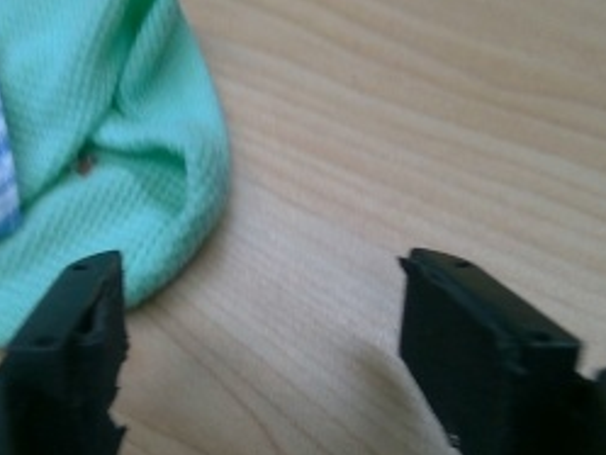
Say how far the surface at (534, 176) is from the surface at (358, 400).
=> 7.7 centimeters
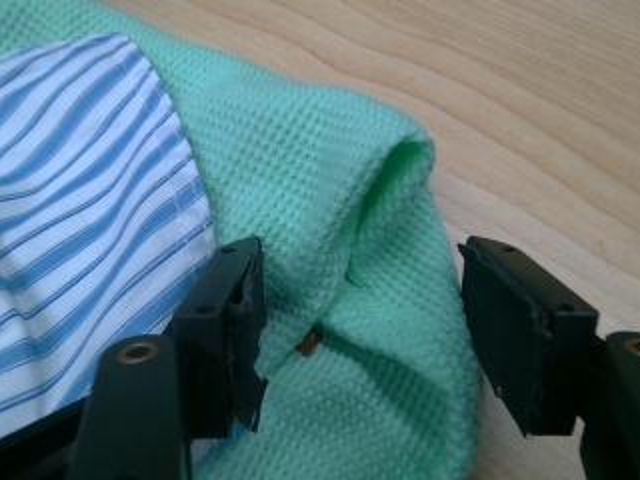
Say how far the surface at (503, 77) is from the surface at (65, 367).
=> 14.8 centimeters
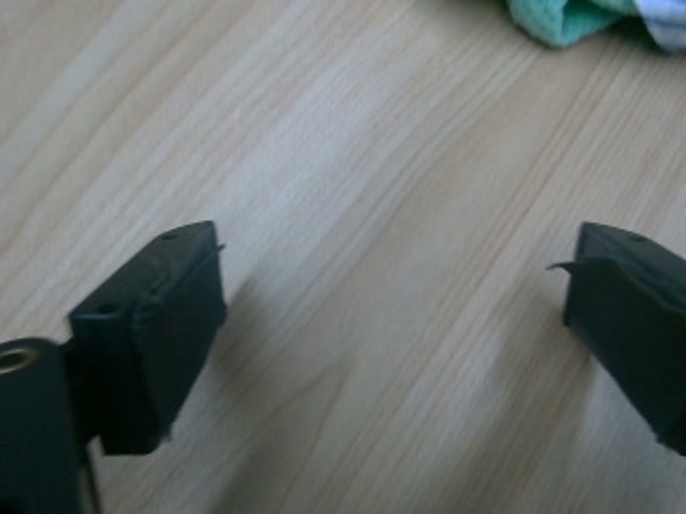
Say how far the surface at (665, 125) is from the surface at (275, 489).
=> 13.0 centimeters
